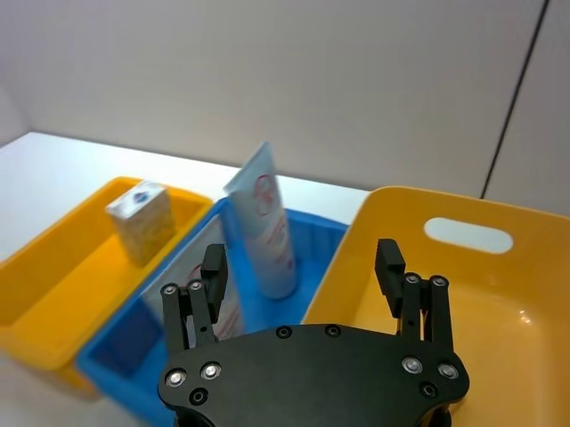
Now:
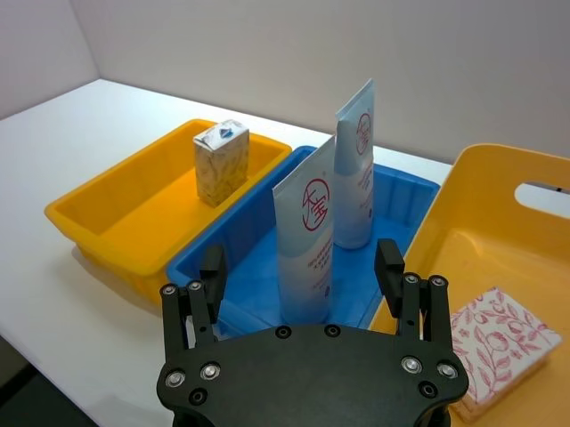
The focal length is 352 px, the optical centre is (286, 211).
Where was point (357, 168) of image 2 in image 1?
[264, 228]
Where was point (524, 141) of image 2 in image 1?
[439, 167]
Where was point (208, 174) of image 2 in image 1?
[129, 240]
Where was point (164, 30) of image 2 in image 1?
[86, 83]
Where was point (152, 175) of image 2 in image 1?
[76, 242]
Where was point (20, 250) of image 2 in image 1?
out of view
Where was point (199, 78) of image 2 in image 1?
[128, 127]
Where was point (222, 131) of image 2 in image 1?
[136, 195]
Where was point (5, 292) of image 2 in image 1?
out of view
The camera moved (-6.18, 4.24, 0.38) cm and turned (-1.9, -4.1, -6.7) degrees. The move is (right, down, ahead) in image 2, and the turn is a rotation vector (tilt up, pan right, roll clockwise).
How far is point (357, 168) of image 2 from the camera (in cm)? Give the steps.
Same point in image 1: (264, 228)
Lens distortion: small
With the camera's turn undone = (264, 228) rotated by (1.9, 4.1, 6.7) degrees = (288, 215)
Disparity in x = 288 - 357 = -69 px
Pixels from centre = 288 - 286 = 2 px
Depth = (focal length * move right - pixels from centre * move ahead) / disparity = (352 * (-6.18) - 2 * 0.38) / (-69) = (-2175.36 - 0.76) / (-69) = -2176.12 / (-69) = 31.5 cm
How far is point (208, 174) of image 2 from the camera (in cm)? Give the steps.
Same point in image 1: (129, 240)
Lens distortion: small
With the camera's turn undone = (129, 240) rotated by (1.9, 4.1, 6.7) degrees = (157, 211)
Disparity in x = 157 - 208 = -51 px
Pixels from centre = 157 - 286 = -129 px
Depth = (focal length * move right - pixels from centre * move ahead) / disparity = (352 * (-6.18) - (-129) * 0.38) / (-51) = (-2175.36 - (-49.02)) / (-51) = -2126.34 / (-51) = 41.7 cm
